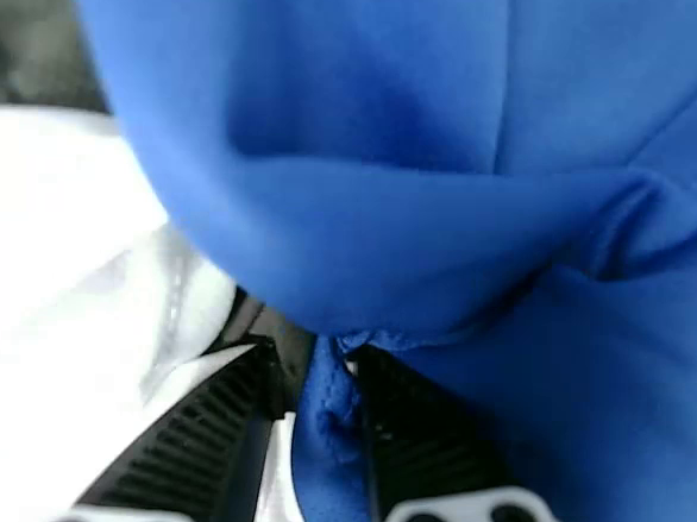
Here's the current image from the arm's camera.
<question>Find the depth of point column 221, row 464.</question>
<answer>3.4 in</answer>
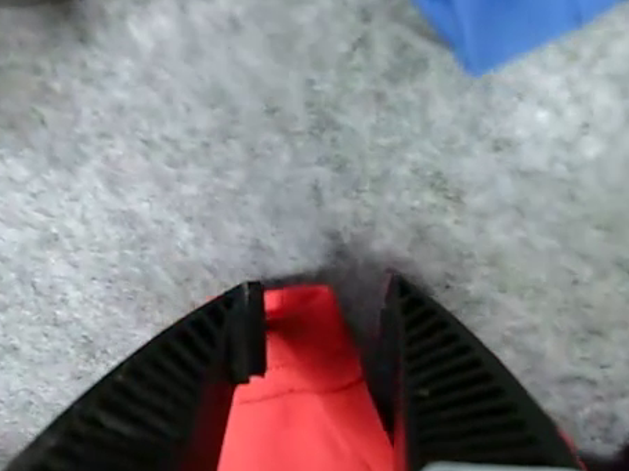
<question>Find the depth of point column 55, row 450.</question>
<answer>3.3 in</answer>
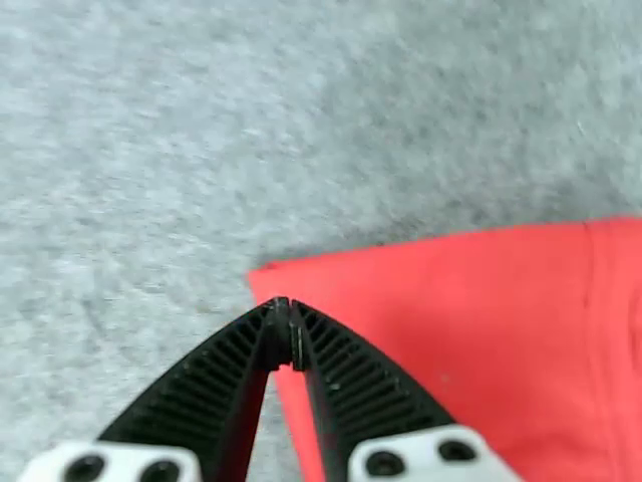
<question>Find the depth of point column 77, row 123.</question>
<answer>7.9 in</answer>
